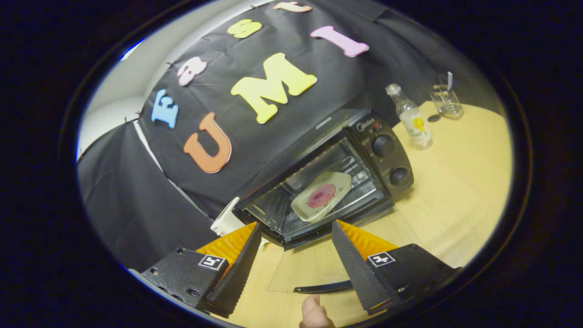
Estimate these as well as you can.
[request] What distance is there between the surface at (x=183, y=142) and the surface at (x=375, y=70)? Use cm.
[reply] Approximately 113.9cm
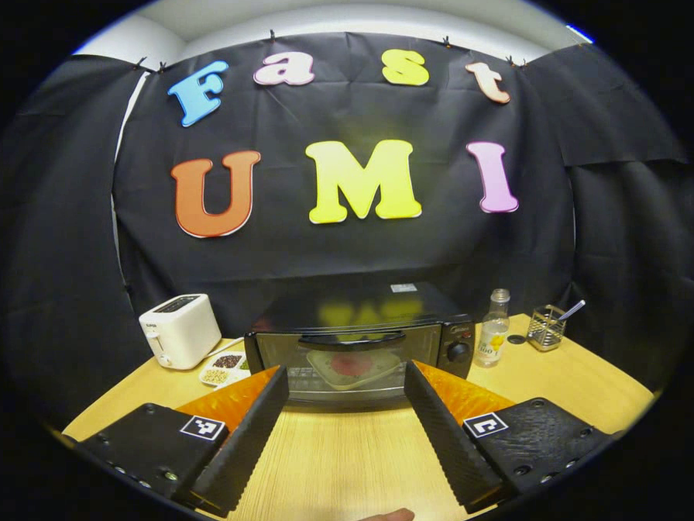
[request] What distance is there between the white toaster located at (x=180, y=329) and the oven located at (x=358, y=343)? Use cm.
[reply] Approximately 41.6cm
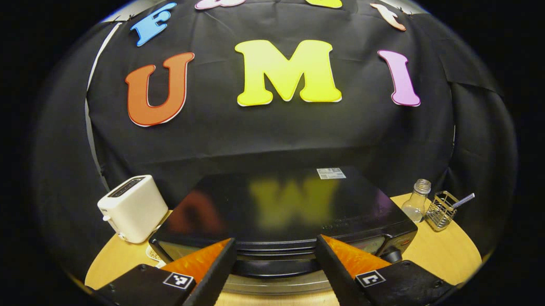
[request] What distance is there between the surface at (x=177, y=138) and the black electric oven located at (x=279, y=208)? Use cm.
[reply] Approximately 48.3cm
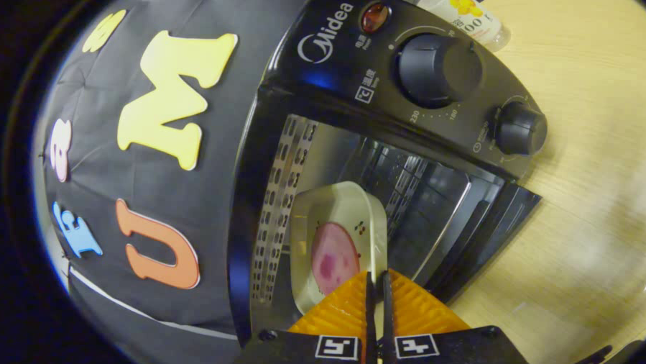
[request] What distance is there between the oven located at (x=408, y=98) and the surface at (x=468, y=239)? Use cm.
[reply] Approximately 13.9cm
